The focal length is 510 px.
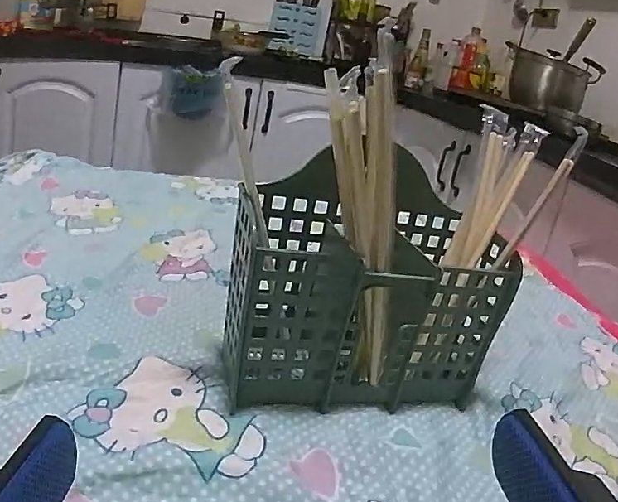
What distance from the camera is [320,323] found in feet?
0.957

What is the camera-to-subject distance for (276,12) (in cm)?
185.0

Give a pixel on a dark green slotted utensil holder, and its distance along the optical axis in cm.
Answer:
(366, 321), 30.5 cm

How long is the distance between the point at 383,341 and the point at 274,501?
122mm

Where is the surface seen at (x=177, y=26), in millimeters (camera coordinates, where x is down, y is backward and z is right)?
(-880, -1803, -495)

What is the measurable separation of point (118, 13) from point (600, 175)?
172.0cm

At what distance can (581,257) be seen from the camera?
29.69 inches

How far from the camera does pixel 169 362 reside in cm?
32.5

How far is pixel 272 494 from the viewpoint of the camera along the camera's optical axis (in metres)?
0.238

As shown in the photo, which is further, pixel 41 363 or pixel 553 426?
pixel 553 426

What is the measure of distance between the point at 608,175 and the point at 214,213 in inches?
23.26

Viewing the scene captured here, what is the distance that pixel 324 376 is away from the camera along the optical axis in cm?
31.0

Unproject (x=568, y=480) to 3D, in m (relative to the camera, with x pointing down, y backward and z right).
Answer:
(0.042, -0.080, 0.050)

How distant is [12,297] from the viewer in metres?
0.351

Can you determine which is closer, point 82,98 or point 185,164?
point 82,98

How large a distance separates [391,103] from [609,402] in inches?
12.82

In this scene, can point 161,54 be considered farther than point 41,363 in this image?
Yes

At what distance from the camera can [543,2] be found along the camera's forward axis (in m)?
1.618
